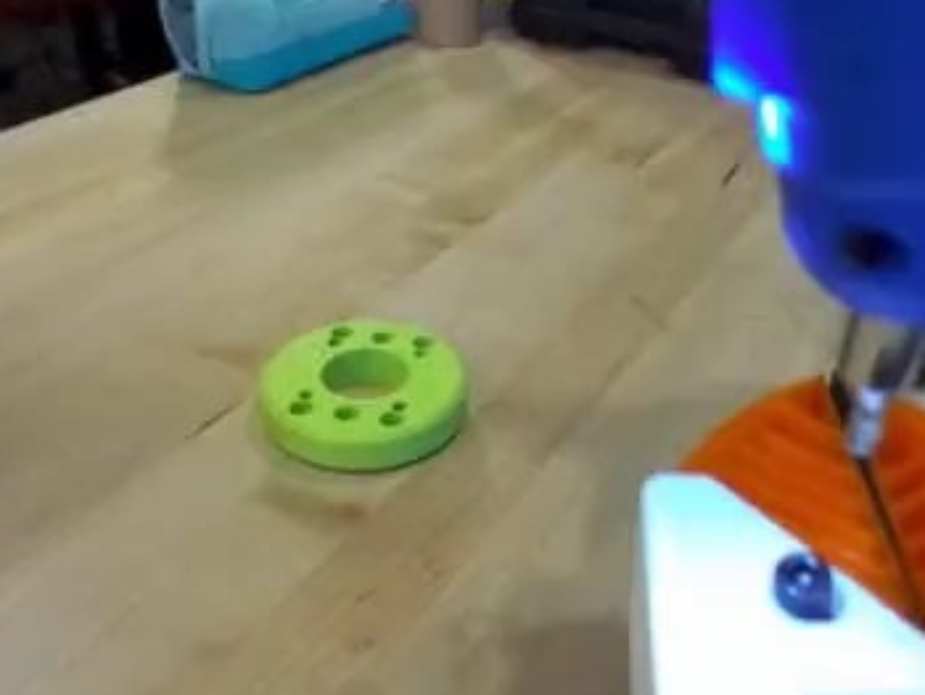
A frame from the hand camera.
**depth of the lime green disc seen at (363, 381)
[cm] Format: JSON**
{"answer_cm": 44.1}

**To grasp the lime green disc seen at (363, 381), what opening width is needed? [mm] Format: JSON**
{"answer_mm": 87}

